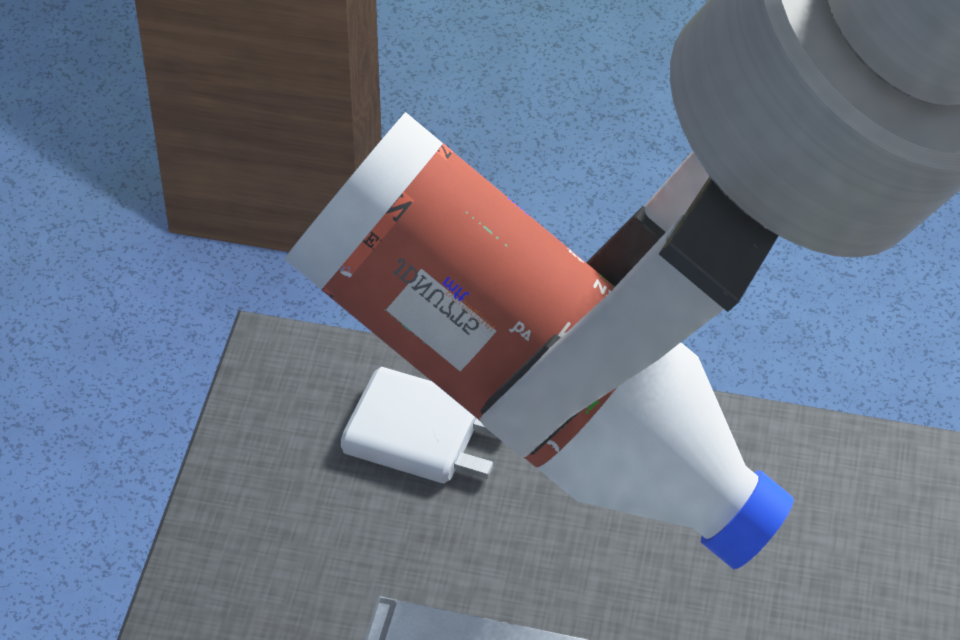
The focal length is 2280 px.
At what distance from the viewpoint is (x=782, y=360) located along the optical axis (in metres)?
2.103

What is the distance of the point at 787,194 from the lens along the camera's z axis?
588 millimetres

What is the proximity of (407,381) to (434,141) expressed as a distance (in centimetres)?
25.7

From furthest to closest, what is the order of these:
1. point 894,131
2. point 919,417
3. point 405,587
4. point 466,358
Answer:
1. point 919,417
2. point 405,587
3. point 466,358
4. point 894,131

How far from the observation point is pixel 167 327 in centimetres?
212.5

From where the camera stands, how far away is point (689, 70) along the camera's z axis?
601 mm

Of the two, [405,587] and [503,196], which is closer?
[503,196]

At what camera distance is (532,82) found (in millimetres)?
2337

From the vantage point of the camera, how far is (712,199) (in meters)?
0.598

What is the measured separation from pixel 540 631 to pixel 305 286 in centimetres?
151.5

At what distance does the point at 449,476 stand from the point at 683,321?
0.340m

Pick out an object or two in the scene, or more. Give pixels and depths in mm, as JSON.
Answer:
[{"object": "bottle", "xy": [498, 309], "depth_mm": 692}]

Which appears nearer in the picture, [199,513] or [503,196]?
[503,196]

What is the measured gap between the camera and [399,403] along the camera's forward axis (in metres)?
0.945

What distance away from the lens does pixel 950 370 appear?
2.097m

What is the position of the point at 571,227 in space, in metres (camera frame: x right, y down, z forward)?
(0.089, -0.090, 2.208)

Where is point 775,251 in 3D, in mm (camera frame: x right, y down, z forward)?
(284, -66, 2190)

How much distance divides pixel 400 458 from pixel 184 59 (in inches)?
44.89
